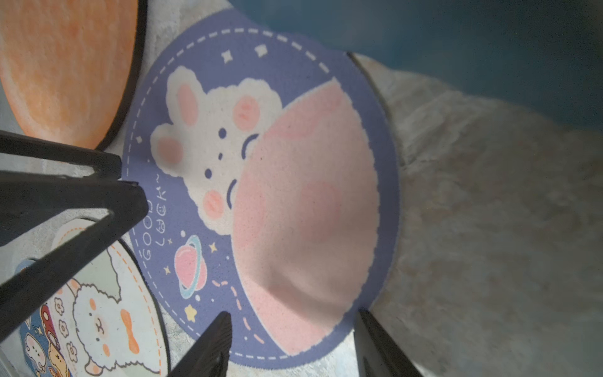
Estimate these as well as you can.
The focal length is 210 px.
Compute the norm of the vector from pixel [389, 242] to the purple bunny coaster near [261, 163]. Roughly is fine. About 71 mm.
Compute the norm of the vector from pixel [105, 350] to pixel [437, 90]. Roughly is fine. About 318 mm.
Compute the norm of the vector from pixel [103, 22] to pixel [246, 187]. Roughly is fine. About 145 mm.
